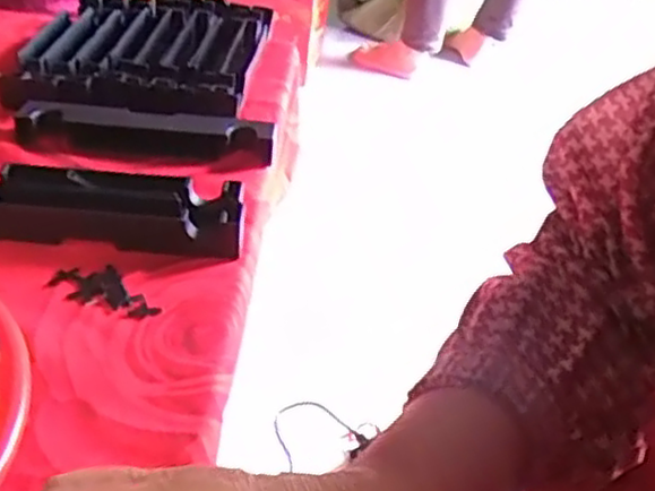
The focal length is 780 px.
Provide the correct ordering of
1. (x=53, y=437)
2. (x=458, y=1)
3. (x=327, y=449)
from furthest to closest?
(x=458, y=1) → (x=327, y=449) → (x=53, y=437)

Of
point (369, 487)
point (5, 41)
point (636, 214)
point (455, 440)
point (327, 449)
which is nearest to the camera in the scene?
point (369, 487)

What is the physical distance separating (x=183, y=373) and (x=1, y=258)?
155 mm

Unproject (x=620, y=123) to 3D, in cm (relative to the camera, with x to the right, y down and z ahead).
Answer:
(14.2, -5.9, 39.0)

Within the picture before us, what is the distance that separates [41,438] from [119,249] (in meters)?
0.150

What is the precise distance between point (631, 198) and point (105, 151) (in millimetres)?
382

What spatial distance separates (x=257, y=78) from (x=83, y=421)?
1.351 ft

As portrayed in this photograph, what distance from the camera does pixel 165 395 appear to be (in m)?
0.407

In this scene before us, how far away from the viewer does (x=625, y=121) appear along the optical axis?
15.33 inches

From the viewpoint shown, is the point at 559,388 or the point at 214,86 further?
the point at 214,86

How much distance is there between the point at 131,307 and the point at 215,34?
388mm

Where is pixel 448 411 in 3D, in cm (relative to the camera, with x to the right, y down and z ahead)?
(4.8, 6.6, 31.5)

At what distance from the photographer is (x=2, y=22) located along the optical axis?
73.2 cm

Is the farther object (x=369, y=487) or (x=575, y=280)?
(x=575, y=280)

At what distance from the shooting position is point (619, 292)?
1.163 feet

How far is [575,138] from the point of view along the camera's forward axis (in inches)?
15.48

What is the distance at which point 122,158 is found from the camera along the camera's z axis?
1.893 feet

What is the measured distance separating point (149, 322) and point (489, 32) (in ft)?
6.595

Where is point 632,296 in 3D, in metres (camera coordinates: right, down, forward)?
(0.134, 0.023, 0.353)

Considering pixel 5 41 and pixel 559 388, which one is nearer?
pixel 559 388

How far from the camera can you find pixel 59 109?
1.906ft

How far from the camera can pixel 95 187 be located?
50.2 centimetres

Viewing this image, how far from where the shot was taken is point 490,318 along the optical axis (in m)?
0.350
